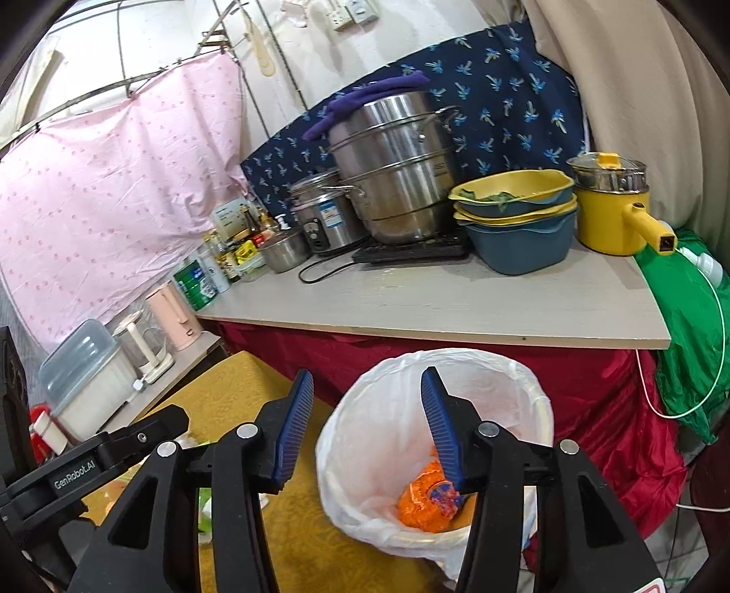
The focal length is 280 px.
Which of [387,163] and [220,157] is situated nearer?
[387,163]

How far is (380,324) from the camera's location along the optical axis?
1.518 ft

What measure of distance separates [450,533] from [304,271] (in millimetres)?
800

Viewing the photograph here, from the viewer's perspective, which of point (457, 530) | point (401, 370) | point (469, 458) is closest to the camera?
point (469, 458)

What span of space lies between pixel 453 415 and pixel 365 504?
0.813ft

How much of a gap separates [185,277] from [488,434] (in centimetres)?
119.6

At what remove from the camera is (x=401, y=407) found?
0.394 m

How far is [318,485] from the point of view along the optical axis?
26.3cm

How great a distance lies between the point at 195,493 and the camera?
62 millimetres

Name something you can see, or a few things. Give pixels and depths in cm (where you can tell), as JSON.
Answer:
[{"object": "white-lined trash bin", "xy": [502, 374], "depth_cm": 30.8}, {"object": "yellow pot", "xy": [612, 214]}, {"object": "tall steel steamer pot", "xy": [393, 173], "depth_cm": 51.1}, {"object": "rice cooker", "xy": [324, 219], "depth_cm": 81.2}, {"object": "crumpled orange plastic bag", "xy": [424, 502]}]

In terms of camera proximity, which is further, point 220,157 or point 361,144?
point 220,157

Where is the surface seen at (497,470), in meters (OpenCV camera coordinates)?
(0.034, 0.043, 0.059)

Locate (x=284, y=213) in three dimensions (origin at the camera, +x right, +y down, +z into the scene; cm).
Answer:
(-41.0, -46.6, 131.7)

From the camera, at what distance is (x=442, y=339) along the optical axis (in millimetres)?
390

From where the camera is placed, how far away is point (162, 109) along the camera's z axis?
0.799 metres

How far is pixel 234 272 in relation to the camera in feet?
3.780

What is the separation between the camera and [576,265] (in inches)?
15.42

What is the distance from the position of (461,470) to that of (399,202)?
21.56 inches
